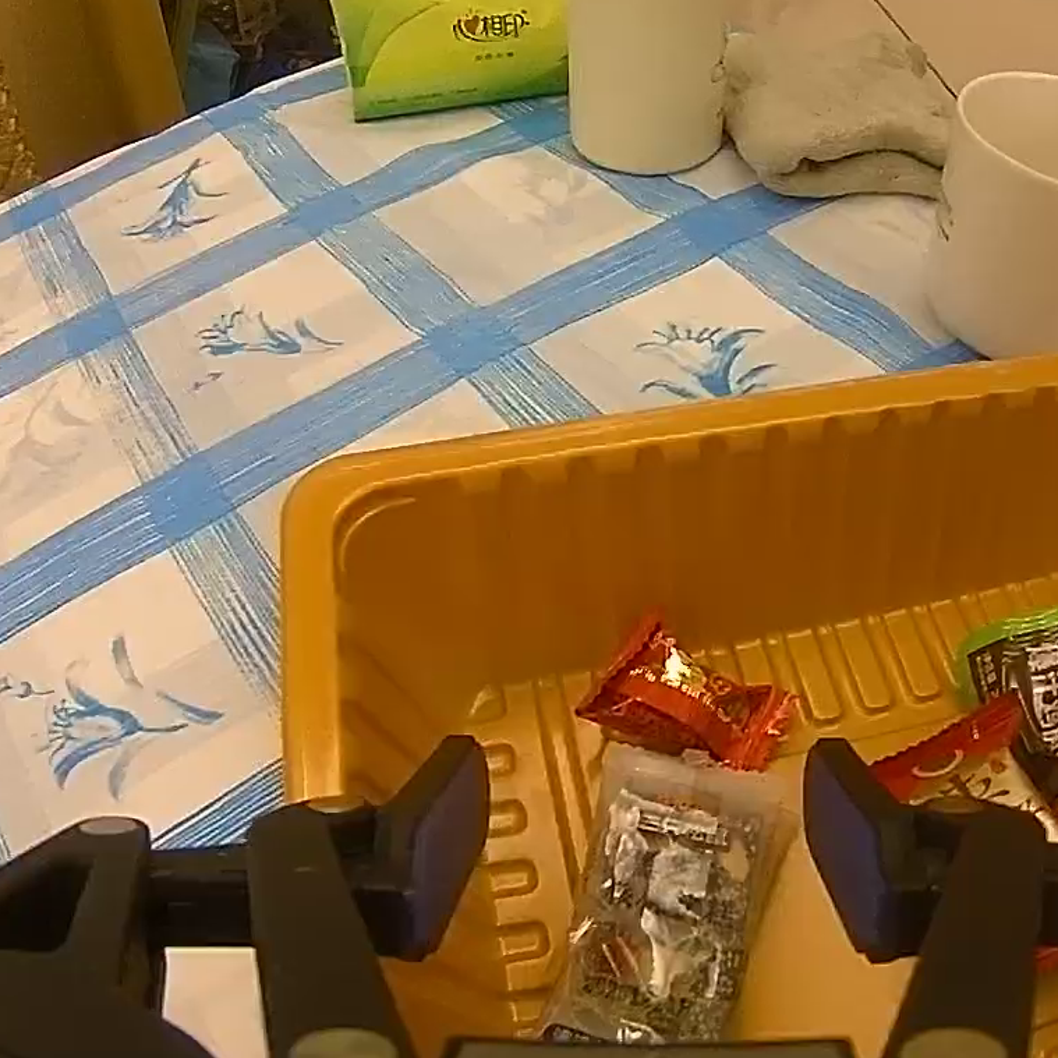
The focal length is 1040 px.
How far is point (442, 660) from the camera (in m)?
0.25
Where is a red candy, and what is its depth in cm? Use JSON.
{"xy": [683, 693], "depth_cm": 24.7}
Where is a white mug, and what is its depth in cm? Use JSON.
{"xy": [1051, 211], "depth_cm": 29.6}
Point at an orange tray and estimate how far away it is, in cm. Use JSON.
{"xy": [817, 487], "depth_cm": 25.6}
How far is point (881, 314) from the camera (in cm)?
37.5
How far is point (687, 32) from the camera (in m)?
0.39
